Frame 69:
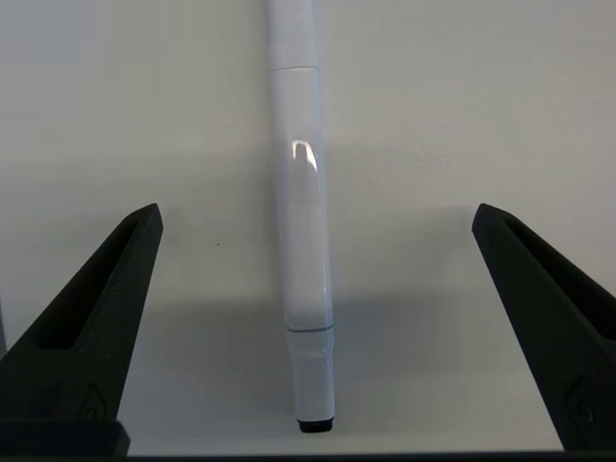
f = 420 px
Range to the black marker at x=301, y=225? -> 0.144 m
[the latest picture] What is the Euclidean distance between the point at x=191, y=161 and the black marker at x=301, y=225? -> 0.045 m
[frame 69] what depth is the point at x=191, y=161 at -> 0.146 m
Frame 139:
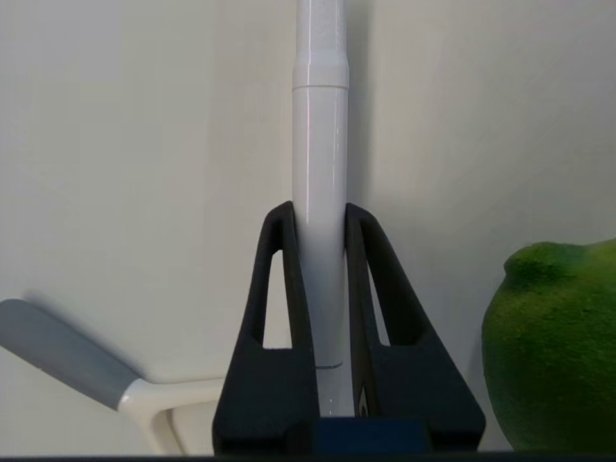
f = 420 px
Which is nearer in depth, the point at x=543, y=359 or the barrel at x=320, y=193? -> the point at x=543, y=359
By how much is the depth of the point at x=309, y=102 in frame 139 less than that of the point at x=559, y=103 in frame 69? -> 0.023 m
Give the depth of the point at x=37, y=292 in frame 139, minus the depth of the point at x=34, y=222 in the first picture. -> 0.073 m
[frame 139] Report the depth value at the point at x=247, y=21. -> 0.157 m
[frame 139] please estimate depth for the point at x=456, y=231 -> 0.141 m
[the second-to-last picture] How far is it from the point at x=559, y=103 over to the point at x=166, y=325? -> 0.159 m
